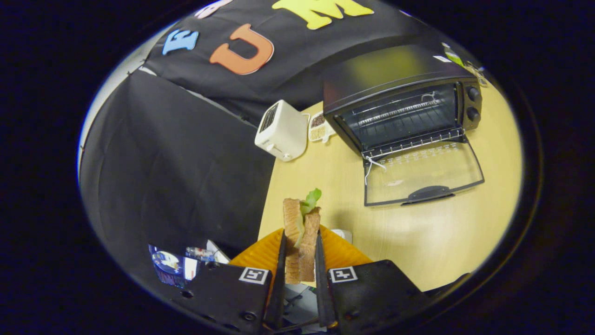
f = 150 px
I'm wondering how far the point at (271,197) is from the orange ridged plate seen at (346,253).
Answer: 20.3 inches
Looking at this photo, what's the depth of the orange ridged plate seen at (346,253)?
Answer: 3.4 inches
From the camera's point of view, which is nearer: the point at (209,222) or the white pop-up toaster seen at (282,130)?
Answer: The white pop-up toaster seen at (282,130)
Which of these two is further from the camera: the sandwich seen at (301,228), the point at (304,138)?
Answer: The point at (304,138)
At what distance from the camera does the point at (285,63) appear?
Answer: 18.8 inches
